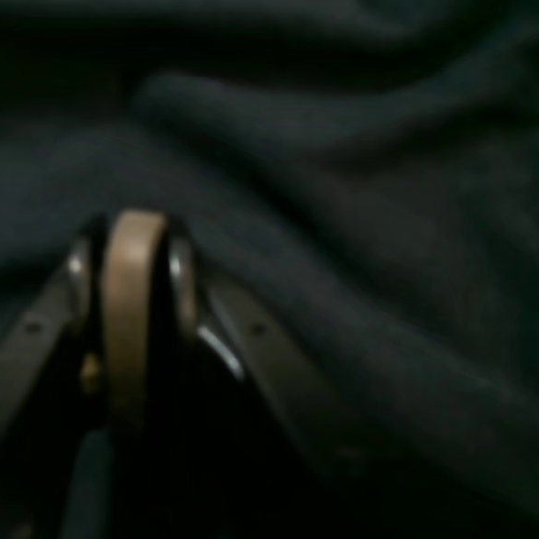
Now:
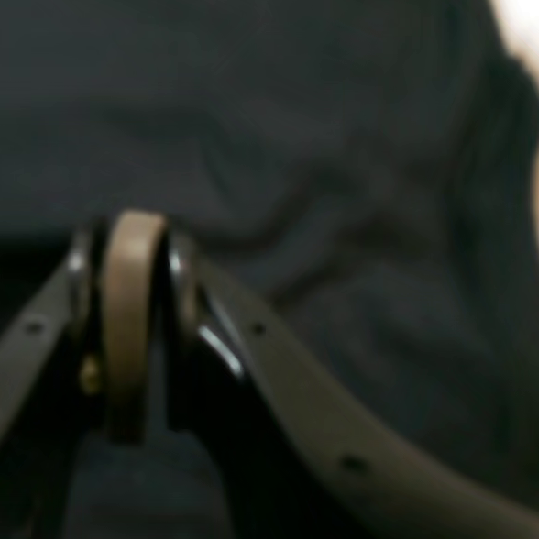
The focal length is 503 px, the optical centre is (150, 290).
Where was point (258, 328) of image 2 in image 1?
on the gripper
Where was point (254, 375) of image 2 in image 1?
on the gripper
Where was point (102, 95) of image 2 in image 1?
out of view
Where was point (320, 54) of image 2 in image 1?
out of view
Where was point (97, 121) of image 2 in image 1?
out of view
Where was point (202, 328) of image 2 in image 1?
on the gripper
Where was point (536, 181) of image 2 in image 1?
out of view
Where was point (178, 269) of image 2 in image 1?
on the gripper
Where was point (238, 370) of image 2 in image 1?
on the gripper
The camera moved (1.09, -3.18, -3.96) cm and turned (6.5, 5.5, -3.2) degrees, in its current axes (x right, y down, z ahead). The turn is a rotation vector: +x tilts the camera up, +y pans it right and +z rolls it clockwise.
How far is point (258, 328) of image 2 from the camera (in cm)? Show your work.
In image 1: it moves with the camera, so can't triangulate
Estimated depth ≈ 7.9 cm
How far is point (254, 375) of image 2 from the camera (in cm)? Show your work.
In image 1: it moves with the camera, so can't triangulate
Estimated depth ≈ 6.8 cm
